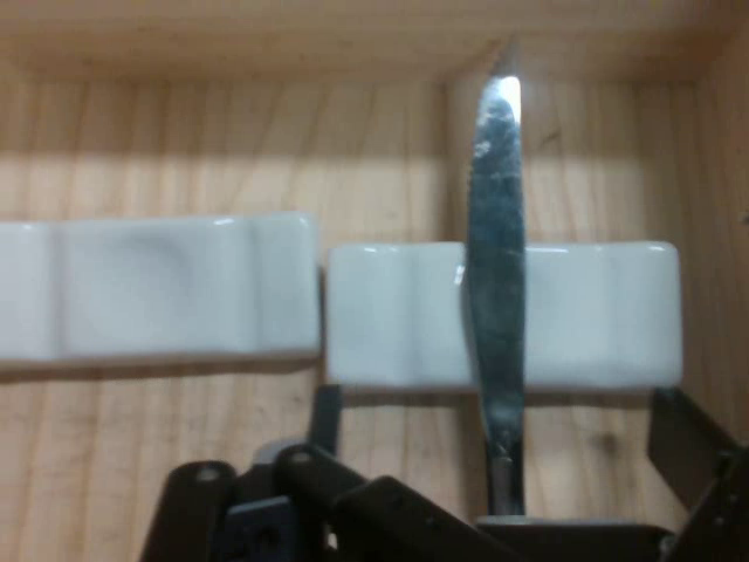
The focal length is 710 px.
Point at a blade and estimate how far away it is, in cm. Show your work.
Pixel: (495, 269)
Edges: (468, 290), (524, 290)
Span in pixels = 524 − 468 = 56 px
Real span ≈ 1.6 cm
Depth = focal length × real span ÷ span in pixels = 710 × 1.6 ÷ 56 = 20.3 cm
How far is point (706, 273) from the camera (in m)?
0.223
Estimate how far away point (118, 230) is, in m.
0.211
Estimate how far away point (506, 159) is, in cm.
22.1
